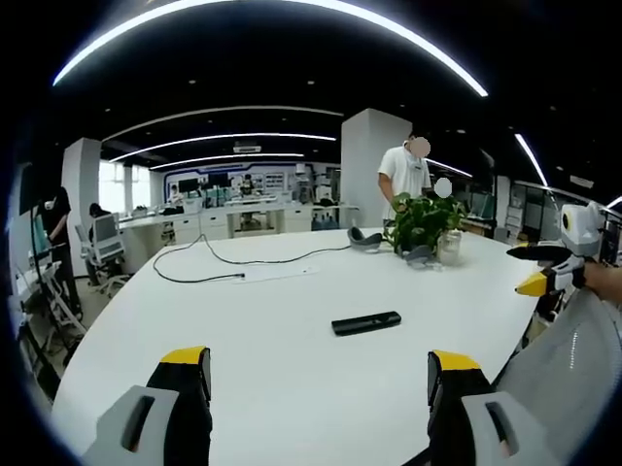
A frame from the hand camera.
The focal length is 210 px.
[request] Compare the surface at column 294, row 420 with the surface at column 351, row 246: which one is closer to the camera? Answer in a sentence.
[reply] I'd say the surface at column 294, row 420.
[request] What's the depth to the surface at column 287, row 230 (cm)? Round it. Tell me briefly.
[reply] Around 284 cm.
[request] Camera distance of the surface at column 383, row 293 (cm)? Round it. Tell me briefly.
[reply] 53 cm from the camera.
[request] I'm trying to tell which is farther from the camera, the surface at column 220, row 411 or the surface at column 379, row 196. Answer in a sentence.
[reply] That's the surface at column 379, row 196.
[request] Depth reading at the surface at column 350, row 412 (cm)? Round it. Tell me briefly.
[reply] About 21 cm.
